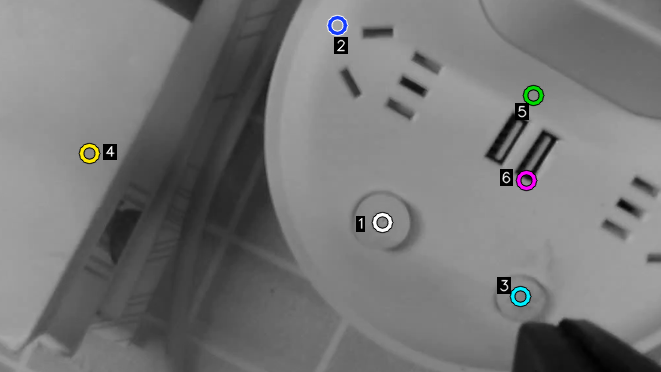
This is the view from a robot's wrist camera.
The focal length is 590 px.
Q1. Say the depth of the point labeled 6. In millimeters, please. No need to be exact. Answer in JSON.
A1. {"result_mm": 151}

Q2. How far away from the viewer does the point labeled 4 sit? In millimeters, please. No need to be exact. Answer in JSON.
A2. {"result_mm": 154}

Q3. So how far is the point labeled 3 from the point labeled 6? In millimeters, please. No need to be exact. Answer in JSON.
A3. {"result_mm": 31}

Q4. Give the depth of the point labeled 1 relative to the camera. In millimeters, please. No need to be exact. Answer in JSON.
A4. {"result_mm": 154}

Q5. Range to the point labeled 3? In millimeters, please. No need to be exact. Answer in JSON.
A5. {"result_mm": 154}

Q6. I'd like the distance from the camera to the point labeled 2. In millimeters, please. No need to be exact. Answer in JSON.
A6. {"result_mm": 150}

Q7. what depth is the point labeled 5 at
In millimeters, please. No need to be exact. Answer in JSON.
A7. {"result_mm": 147}

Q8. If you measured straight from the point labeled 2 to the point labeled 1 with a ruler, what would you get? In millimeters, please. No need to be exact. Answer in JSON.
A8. {"result_mm": 51}

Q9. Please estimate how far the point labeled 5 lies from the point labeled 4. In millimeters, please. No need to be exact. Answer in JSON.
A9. {"result_mm": 113}

